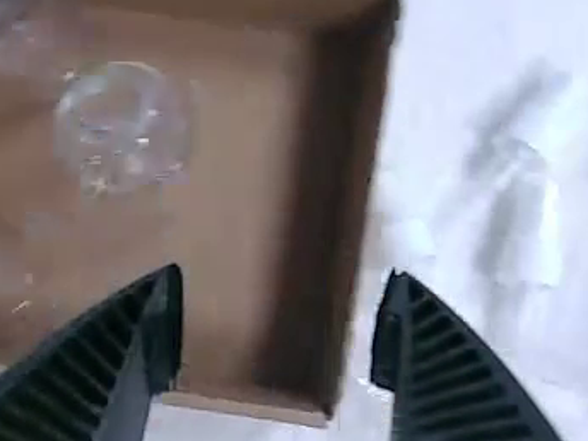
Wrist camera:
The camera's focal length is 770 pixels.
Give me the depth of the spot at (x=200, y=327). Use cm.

Roughly 29.9 centimetres.

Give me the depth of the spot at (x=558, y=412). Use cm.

Roughly 30.5 centimetres.

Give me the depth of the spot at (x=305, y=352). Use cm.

Roughly 30.1 centimetres.

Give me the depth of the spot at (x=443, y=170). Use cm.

Roughly 32.0 centimetres.

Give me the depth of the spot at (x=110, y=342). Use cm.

Roughly 11.6 centimetres.

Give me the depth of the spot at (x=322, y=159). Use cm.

Roughly 31.2 centimetres.

